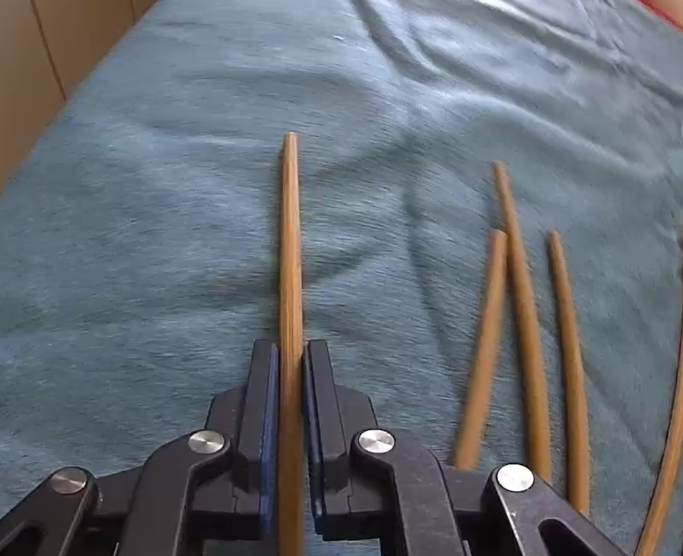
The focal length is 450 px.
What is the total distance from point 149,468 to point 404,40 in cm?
22.0

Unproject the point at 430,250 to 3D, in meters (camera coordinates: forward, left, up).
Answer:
(0.156, -0.031, 0.009)

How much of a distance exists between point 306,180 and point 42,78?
3.397ft

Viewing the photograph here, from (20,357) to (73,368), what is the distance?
19 mm

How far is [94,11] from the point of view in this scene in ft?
2.930

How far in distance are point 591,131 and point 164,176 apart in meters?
0.219

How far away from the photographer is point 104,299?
123mm

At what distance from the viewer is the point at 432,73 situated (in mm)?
200

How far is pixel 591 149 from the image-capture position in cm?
20.4

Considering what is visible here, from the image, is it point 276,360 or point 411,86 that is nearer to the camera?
point 276,360

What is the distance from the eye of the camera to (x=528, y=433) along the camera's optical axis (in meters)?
0.134

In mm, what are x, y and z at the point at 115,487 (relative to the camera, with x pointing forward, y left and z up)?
(68, 40, -40)

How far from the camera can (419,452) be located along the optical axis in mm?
79

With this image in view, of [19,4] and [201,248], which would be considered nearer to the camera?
[201,248]

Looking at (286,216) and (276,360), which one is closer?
(276,360)

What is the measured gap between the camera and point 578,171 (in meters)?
0.194

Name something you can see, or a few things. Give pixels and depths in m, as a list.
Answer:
- blue cloth (163,220): 0.138 m

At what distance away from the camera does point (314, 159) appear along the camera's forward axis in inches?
6.38
